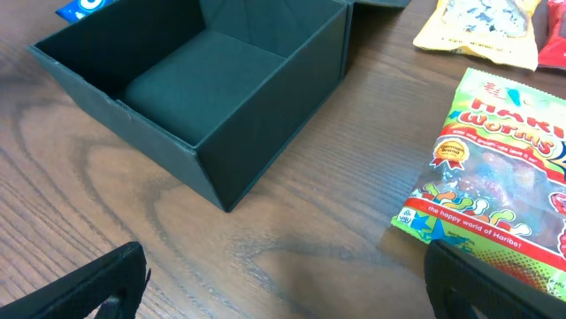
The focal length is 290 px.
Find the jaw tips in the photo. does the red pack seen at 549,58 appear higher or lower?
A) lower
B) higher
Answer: B
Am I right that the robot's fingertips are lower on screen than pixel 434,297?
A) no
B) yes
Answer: A
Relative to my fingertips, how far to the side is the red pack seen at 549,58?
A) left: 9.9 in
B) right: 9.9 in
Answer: B
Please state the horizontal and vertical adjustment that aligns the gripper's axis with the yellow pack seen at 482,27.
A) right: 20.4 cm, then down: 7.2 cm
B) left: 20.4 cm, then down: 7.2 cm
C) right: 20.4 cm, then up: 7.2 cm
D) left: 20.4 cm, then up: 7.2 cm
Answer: C
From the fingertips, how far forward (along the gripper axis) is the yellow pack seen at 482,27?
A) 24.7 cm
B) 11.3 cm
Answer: A
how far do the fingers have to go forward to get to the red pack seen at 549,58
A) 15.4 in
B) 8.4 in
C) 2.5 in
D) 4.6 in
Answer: B
